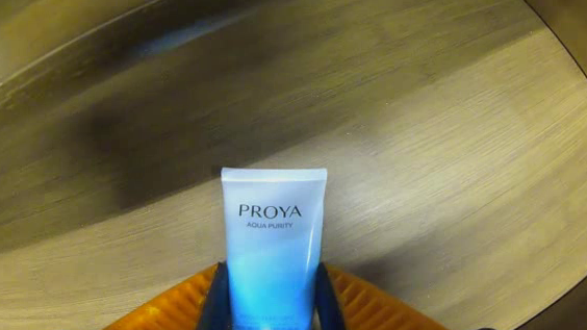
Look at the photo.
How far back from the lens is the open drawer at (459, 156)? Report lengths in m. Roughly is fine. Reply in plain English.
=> Relative to the camera, the open drawer at (459, 156) sits at a depth of 0.15 meters.
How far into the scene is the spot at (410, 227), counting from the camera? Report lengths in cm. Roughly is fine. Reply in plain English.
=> The camera sees the spot at (410, 227) at a depth of 14 centimeters.
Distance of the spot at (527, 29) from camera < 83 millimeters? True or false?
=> False
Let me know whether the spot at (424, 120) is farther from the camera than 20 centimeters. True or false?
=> False
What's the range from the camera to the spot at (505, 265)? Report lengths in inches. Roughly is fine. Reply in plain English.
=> The estimated depth of the spot at (505, 265) from the camera is 5 inches.
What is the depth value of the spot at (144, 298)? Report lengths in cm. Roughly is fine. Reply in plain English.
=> The distance between the lens and the spot at (144, 298) is 14 centimeters.
